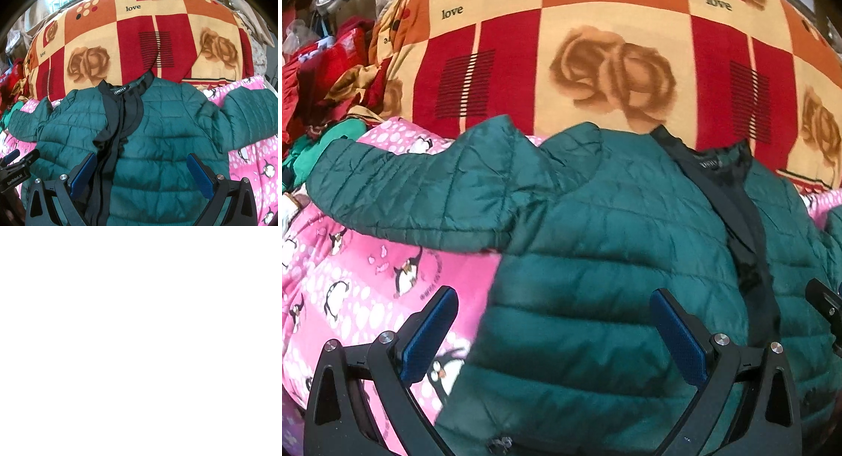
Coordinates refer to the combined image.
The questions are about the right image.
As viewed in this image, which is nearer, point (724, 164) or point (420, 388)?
point (420, 388)

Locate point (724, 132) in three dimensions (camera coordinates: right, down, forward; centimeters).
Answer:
(26.8, -15.6, 28.8)

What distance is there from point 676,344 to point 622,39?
0.395 meters

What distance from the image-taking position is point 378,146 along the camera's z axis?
28.8cm

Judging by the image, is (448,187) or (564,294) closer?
(564,294)

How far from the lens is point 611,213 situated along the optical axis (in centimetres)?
19.2

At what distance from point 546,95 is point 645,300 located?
0.323 m

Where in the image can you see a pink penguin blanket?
[351,282]

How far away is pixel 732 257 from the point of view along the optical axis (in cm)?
17.7

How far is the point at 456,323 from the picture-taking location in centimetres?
15.8

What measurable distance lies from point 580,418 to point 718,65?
0.480 meters

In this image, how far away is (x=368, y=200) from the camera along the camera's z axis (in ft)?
0.703

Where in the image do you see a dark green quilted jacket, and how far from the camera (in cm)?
[613, 252], 17.1 cm

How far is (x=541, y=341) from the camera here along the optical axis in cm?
13.1

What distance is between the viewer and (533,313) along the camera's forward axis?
144 millimetres

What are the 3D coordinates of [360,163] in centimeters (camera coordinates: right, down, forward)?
(-30.6, -9.9, 24.2)

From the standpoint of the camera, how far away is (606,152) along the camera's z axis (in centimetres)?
27.2

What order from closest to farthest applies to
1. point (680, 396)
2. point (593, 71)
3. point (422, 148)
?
1. point (680, 396)
2. point (593, 71)
3. point (422, 148)

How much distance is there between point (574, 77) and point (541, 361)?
36.4cm
